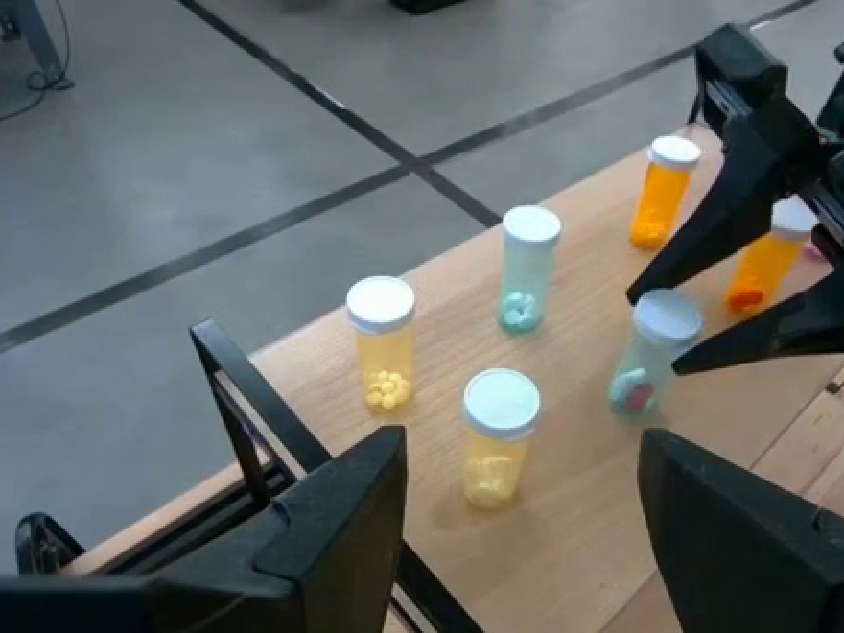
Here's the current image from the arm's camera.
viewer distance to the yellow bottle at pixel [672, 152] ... 33.6 cm
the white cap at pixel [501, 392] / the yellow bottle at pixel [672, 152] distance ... 19.7 cm
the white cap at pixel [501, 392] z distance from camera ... 21.6 cm
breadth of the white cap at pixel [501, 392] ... 2.6 cm
